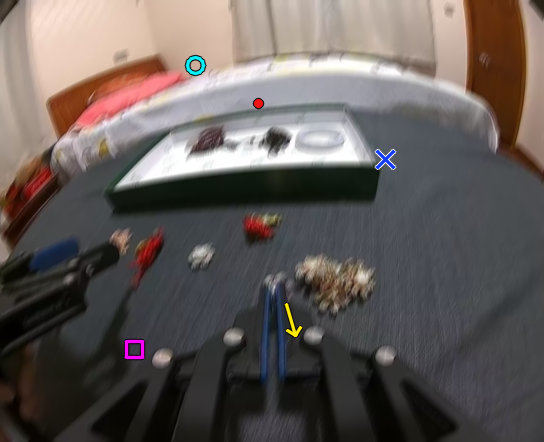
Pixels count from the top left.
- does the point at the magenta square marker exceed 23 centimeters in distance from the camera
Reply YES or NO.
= NO
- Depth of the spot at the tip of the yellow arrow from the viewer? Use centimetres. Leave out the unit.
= 8.0
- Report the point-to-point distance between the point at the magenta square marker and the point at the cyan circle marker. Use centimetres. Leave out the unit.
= 238.9
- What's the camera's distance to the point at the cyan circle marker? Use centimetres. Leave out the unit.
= 177.0
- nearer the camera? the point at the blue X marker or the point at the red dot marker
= point at the blue X marker
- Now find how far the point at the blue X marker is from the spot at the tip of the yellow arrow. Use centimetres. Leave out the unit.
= 25.6
